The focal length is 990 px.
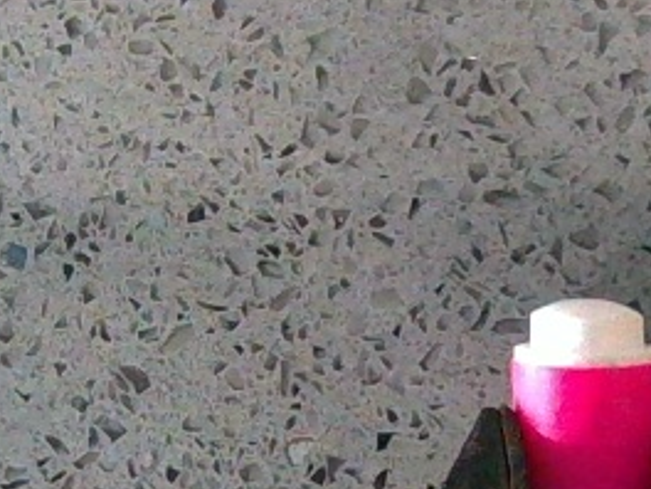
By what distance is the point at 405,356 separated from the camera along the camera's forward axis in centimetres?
11.7

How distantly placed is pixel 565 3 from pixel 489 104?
0.015 meters

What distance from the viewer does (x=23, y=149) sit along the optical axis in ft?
0.462

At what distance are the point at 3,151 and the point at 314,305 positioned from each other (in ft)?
0.167

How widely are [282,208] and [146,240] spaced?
2.0cm

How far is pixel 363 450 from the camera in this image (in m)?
0.119

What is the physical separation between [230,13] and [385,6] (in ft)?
0.070

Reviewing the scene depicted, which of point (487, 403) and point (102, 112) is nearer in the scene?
point (487, 403)

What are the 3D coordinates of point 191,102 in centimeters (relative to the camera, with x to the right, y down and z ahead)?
(-1.7, -1.8, 13.1)

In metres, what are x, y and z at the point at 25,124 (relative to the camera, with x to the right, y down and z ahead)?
(-0.040, -0.016, 0.141)

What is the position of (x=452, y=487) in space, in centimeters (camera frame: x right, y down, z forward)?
(1.1, 2.1, 8.4)

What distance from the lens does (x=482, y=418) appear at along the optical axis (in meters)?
0.095

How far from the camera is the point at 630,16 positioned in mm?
109

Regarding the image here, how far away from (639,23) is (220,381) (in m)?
0.067

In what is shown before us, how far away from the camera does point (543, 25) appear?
113 millimetres

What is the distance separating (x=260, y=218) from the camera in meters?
0.126

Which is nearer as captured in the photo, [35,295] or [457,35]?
[457,35]

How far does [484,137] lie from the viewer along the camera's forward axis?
0.115 metres

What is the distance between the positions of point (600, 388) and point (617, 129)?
36mm

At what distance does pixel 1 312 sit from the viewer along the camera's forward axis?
5.55 inches
